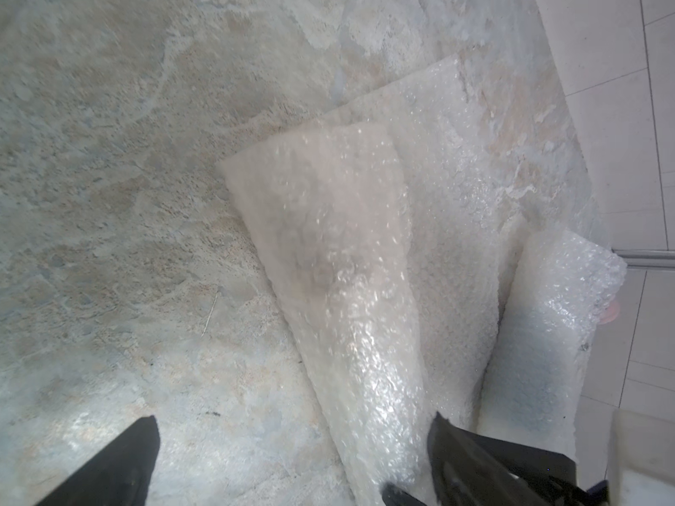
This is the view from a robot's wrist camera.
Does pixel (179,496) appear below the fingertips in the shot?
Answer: yes
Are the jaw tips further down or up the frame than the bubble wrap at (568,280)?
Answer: down
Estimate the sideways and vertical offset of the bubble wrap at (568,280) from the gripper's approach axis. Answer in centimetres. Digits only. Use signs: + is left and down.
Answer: [-29.3, 7.0]
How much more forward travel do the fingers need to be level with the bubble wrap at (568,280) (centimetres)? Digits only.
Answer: 20.0
